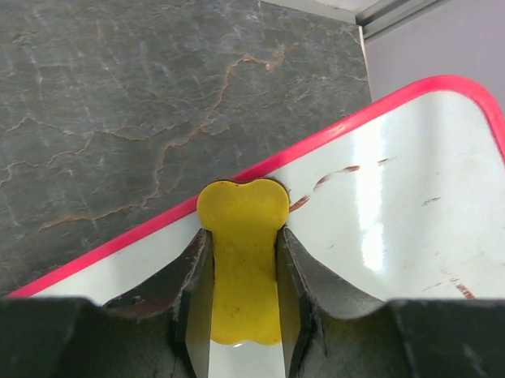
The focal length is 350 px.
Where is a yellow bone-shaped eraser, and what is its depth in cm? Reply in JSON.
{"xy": [241, 208], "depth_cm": 13.6}
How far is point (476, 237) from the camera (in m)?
0.15
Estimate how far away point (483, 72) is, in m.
0.36
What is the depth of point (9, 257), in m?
0.21
